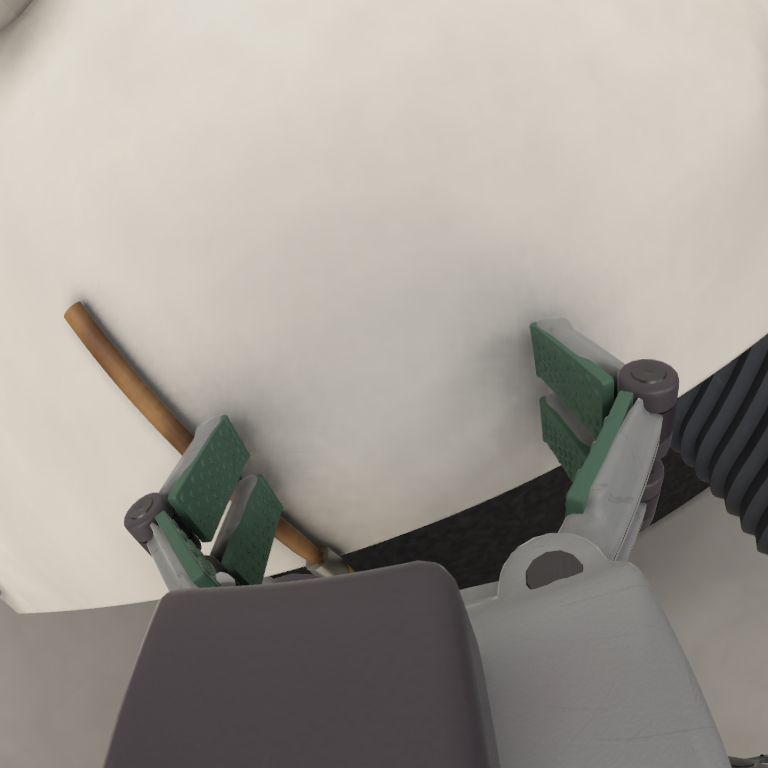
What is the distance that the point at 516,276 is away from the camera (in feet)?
0.397

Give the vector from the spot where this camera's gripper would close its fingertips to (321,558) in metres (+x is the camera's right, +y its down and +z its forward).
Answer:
(-0.034, 0.071, 0.036)

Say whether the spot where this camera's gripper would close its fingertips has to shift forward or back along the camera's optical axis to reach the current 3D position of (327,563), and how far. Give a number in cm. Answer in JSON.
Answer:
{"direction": "forward", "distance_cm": 3.4}

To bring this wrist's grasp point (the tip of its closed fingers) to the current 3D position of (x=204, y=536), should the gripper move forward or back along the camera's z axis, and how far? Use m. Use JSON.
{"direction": "back", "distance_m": 0.038}

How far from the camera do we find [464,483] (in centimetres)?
16.3

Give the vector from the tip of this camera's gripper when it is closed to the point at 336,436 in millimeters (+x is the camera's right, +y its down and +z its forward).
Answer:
(-22, 5, 14)

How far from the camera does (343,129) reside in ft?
0.320

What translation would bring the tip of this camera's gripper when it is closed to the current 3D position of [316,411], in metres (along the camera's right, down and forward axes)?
(-0.029, -0.006, 0.008)

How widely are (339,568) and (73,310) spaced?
17.2cm

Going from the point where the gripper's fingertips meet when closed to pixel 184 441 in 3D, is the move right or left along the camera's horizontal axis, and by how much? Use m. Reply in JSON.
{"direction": "left", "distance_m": 0.085}

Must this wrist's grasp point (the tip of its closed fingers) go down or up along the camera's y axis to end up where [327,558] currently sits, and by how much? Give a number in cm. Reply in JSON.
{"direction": "down", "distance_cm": 7.0}

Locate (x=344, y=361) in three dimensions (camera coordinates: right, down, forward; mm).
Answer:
(-14, -8, 134)

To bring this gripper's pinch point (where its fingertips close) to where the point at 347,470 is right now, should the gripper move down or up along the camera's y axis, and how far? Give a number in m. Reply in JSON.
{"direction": "down", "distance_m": 0.021}

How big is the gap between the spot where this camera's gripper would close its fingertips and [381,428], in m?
0.013

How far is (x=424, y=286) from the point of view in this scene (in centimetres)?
12.2

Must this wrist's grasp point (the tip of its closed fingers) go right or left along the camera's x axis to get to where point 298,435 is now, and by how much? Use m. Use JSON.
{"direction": "left", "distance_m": 0.037}

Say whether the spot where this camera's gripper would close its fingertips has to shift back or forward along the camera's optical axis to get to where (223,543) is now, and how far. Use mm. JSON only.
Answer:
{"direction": "back", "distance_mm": 23}

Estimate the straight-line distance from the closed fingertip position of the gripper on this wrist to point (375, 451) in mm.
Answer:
22
